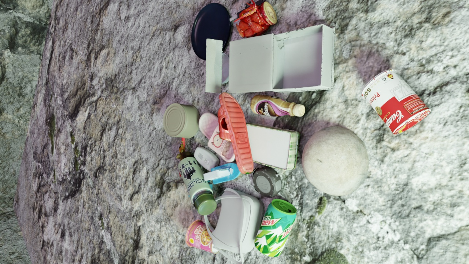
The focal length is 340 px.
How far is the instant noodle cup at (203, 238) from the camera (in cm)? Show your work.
Edges: (196, 220), (213, 253)
Real size ≈ 12.7 cm
Size in pixels = √((213 - 196)² + (253 - 220)²) = 37 px
Depth = focal length × real size / size in pixels = 340 × 12.7 / 37 = 116.7 cm
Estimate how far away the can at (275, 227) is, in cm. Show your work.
Edges: (285, 200), (265, 254)
Real size ≈ 16.3 cm
Size in pixels = √((285 - 265)² + (254 - 200)²) = 58 px
Depth = focal length × real size / size in pixels = 340 × 16.3 / 58 = 95.6 cm
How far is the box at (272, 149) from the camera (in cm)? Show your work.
Edges: (248, 140), (297, 148)
Real size ≈ 14.8 cm
Size in pixels = √((297 - 248)² + (148 - 140)²) = 50 px
Depth = focal length × real size / size in pixels = 340 × 14.8 / 50 = 100.6 cm
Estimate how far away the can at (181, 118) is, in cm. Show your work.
Edges: (163, 118), (199, 118)
Real size ≈ 13.3 cm
Size in pixels = 199 - 163 = 36 px
Depth = focal length × real size / size in pixels = 340 × 13.3 / 36 = 125.6 cm
